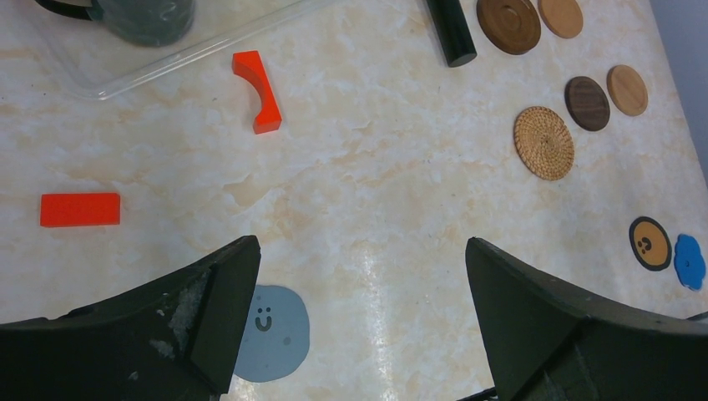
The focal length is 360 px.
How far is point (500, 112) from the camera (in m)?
0.487
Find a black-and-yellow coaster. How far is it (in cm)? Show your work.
Pixel: (649, 241)
Edge pixels: (637, 218), (663, 269)
Size in pixels = sqrt((663 - 637)**2 + (269 - 218)**2) = 57 px
Real size ~ 8.6 cm
Distance from the camera = focal length * real size / size in pixels = 360 * 8.6 / 57 = 54.3 cm
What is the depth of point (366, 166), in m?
0.398
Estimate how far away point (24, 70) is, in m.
0.301
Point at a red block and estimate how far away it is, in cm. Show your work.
Pixel: (67, 209)
Edge pixels: (79, 194), (80, 226)
Size in pixels = sqrt((80 - 79)**2 + (226 - 194)**2) = 32 px
Real size ~ 2.6 cm
Distance from the camera = focal length * real size / size in pixels = 360 * 2.6 / 32 = 29.2 cm
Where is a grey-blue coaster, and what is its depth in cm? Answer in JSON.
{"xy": [274, 348], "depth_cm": 32.6}
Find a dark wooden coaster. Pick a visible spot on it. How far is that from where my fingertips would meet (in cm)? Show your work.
Where the fingertips would meet: at (359, 247), depth ~ 14.9 cm
Dark wooden coaster: at (586, 98), depth ~ 55.0 cm
Forward = object depth - fingertip depth = 55.0 - 14.9 = 40.1 cm
Right of the fingertips ~ 34.9 cm
Down from the fingertips ~ -17.7 cm
Distance = sqrt(forward**2 + right**2 + down**2) = sqrt(40.1**2 + 34.9**2 + (-17.7)**2) = 56.0 cm
